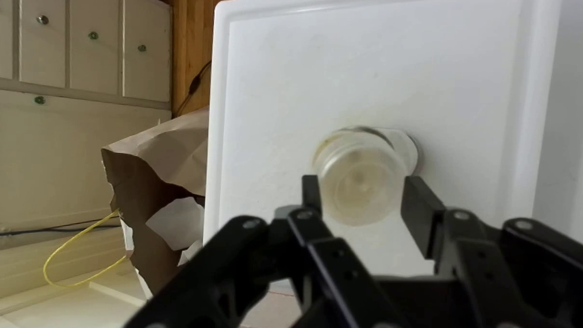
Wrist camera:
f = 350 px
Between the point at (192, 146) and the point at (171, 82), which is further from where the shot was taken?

point at (171, 82)

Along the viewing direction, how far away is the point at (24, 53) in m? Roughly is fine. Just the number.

1.2

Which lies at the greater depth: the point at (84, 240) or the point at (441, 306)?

point at (84, 240)

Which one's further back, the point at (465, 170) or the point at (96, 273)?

point at (96, 273)

